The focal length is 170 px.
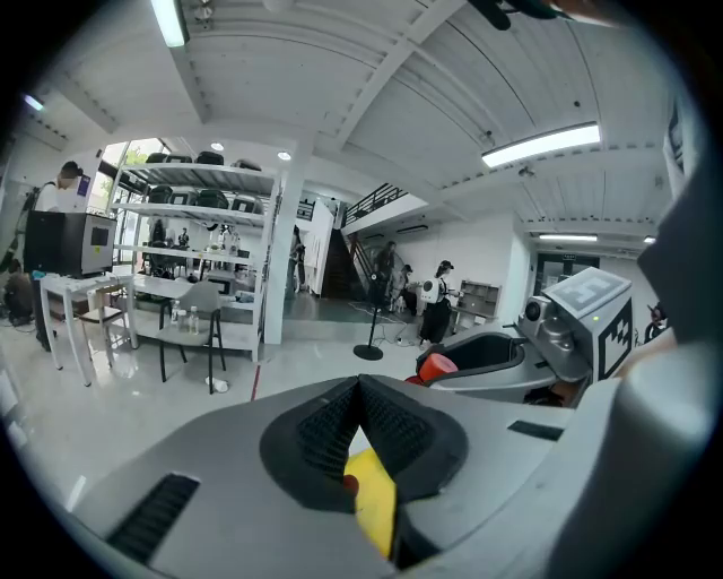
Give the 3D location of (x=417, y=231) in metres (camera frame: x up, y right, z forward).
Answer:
(1.831, 1.718, 5.065)

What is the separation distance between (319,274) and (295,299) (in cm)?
96.2

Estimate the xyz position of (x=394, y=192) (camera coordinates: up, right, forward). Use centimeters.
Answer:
(308.2, 102.2, 495.9)

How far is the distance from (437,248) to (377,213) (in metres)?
2.009

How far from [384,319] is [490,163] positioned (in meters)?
2.883

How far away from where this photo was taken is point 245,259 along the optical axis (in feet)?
4.683

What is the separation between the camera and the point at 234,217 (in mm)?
1499

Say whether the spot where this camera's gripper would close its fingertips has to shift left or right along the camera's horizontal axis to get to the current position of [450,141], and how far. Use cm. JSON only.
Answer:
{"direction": "right", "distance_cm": 113.2}

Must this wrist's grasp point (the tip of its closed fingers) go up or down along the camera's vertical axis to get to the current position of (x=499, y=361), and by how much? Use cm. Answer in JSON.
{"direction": "down", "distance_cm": 2.0}

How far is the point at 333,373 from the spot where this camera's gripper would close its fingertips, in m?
1.876

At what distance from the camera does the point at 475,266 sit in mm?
3496

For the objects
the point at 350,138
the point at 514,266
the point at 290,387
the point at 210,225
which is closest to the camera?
the point at 290,387

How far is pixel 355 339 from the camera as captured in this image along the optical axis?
2.753m

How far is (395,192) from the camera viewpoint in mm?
4776

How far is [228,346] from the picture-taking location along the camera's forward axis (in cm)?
143.6

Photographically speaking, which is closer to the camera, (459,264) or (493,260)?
(493,260)

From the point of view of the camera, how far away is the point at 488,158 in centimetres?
132.2

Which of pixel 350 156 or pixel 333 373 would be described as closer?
pixel 333 373

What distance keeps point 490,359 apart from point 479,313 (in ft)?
12.515

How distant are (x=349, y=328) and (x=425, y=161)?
2.915m

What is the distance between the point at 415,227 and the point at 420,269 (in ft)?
4.007

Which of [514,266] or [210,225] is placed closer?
[210,225]

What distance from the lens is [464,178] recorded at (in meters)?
2.341

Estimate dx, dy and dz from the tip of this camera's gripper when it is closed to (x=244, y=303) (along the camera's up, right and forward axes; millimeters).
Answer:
(-83, -1143, 1337)

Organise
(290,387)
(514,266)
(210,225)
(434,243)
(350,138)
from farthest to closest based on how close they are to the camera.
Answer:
(434,243)
(514,266)
(350,138)
(210,225)
(290,387)

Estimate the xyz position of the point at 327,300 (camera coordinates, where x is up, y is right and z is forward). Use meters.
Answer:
(-0.267, -0.878, 4.136)

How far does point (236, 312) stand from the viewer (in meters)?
2.236
